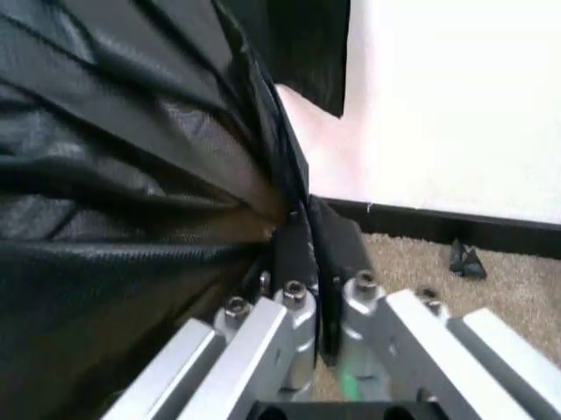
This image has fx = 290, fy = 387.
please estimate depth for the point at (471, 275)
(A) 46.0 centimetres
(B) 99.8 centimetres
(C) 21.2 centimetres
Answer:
A
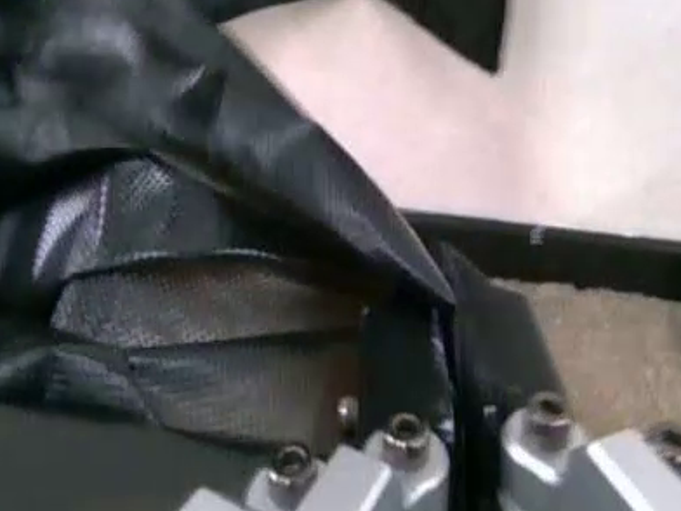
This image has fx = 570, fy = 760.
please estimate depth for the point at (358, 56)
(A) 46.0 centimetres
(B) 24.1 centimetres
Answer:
A
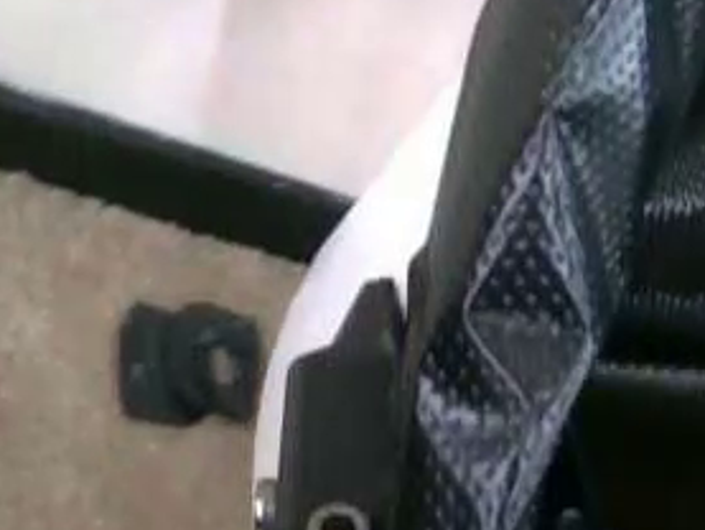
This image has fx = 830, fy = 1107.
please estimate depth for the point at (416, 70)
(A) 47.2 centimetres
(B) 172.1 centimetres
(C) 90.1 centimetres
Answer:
A
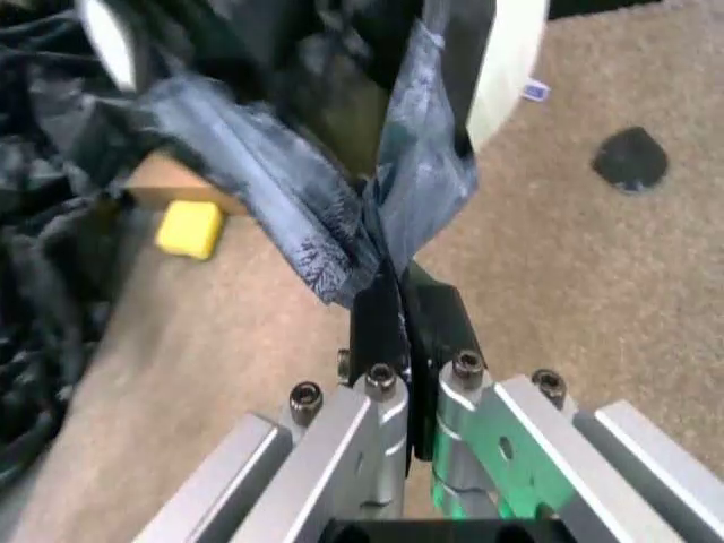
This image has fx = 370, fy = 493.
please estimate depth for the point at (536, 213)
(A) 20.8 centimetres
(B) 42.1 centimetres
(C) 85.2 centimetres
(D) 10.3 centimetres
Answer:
B
